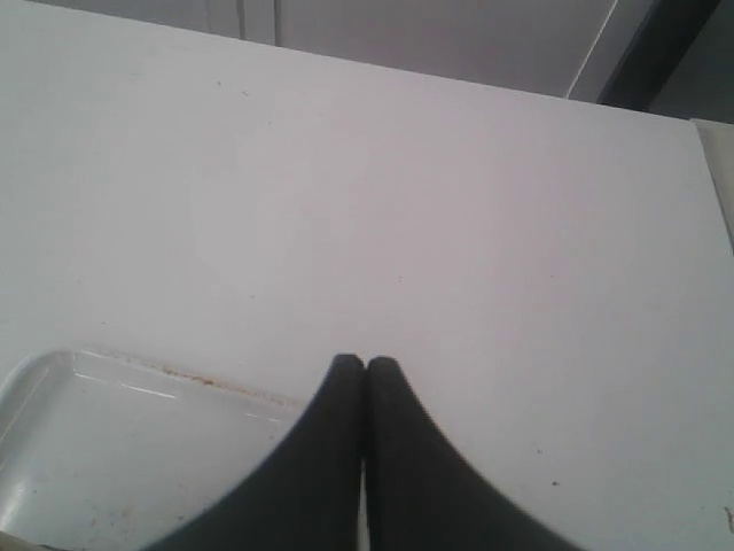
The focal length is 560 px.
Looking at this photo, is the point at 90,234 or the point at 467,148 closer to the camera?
the point at 90,234

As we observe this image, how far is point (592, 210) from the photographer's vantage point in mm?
456

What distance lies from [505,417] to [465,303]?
0.081 meters

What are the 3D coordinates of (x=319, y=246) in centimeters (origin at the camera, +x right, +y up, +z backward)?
(-3.4, 0.3, -41.3)

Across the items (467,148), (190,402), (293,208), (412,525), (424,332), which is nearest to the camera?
(412,525)

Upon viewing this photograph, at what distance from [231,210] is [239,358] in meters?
0.121

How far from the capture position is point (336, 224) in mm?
426

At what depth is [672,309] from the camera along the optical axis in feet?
1.334

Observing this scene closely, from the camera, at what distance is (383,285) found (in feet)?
1.305

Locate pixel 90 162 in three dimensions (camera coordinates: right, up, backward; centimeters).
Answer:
(-21.3, 6.8, -44.1)

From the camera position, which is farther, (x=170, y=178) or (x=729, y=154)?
(x=729, y=154)

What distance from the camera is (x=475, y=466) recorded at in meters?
0.330

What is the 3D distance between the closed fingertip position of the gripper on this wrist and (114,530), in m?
0.246

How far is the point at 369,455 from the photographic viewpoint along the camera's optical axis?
9.7 centimetres

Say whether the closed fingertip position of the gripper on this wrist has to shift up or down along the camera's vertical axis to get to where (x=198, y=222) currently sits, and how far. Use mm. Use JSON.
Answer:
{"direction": "up", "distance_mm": 53}

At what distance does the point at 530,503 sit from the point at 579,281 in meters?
0.164

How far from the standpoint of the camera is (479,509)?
0.067 metres

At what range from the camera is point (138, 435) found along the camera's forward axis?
0.324 metres

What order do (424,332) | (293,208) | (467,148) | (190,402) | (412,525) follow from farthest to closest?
(467,148)
(293,208)
(424,332)
(190,402)
(412,525)

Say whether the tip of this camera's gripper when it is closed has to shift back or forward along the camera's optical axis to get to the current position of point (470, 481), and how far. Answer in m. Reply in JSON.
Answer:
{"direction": "back", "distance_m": 0.045}

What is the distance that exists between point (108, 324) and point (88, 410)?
56 millimetres

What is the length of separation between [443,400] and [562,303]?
0.117 meters

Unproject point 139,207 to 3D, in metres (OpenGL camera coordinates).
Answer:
(-0.167, 0.032, -0.420)

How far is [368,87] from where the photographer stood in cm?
52.2

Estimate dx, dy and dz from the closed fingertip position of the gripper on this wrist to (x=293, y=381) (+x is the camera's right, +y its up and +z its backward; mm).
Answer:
(-44, -49, -231)

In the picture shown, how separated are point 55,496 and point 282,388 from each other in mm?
130
